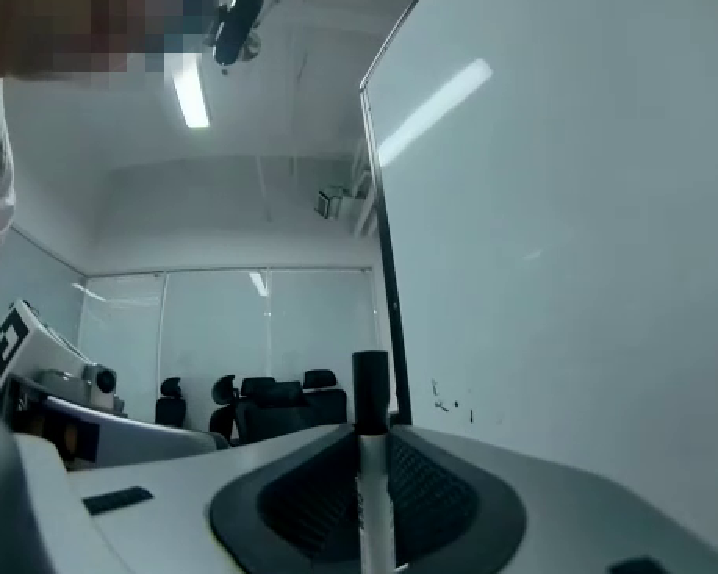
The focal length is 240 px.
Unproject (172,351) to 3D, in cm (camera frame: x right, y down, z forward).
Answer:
(-181.2, 57.7, 191.2)

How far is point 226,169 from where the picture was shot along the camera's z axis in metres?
2.611

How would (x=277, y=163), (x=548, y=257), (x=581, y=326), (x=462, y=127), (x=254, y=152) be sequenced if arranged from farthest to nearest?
(x=277, y=163) → (x=254, y=152) → (x=462, y=127) → (x=548, y=257) → (x=581, y=326)

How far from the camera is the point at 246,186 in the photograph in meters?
2.622

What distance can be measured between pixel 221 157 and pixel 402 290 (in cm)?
340.3

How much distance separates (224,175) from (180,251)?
1057 mm

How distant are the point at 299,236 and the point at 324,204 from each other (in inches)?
17.98

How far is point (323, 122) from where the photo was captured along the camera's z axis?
7.034ft

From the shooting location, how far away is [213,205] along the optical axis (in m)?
2.463

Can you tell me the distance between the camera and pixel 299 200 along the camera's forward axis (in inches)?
107.76

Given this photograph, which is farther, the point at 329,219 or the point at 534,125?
the point at 329,219

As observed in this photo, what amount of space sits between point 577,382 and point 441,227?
152mm

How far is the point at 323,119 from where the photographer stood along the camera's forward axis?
2110 mm

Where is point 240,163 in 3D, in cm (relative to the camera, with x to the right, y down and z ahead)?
(-147.7, -156.3, 266.9)

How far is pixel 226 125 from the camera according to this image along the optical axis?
6.659 ft

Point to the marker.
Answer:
(374, 513)

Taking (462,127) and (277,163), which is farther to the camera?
(277,163)

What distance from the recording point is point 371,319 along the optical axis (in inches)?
97.09
